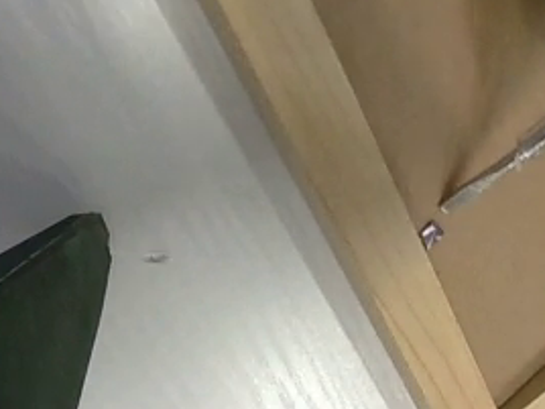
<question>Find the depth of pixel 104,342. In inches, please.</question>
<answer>6.5</answer>
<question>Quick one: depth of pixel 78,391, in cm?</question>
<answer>14.1</answer>
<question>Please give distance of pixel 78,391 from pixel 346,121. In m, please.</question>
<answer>0.070</answer>
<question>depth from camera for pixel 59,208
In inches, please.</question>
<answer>5.9</answer>
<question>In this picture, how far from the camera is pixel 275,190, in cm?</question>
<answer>16.4</answer>
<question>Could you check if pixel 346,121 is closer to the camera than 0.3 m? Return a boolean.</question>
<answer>True</answer>
